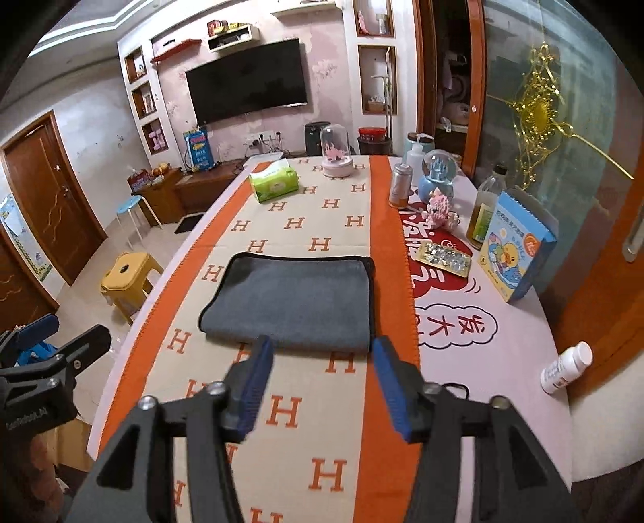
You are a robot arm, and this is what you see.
[request] which one is more distant the book @ (512, 250) or the blister pack @ (442, 258)
a: the book
b: the blister pack
[reply] b
[request] How much extra depth does the spot at (286, 188) have over the snow globe @ (436, 175)?
a: 6 inches
b: 10 inches
[reply] a
[request] Which sits further from the lens, the spot at (407, 98) or the spot at (496, 381)?
a: the spot at (496, 381)
b: the spot at (407, 98)
[reply] b
[request] In this picture, how far from the camera is the spot at (478, 310)?
a: 4 inches
b: 2 inches
c: 8 inches
d: 15 inches
[reply] d
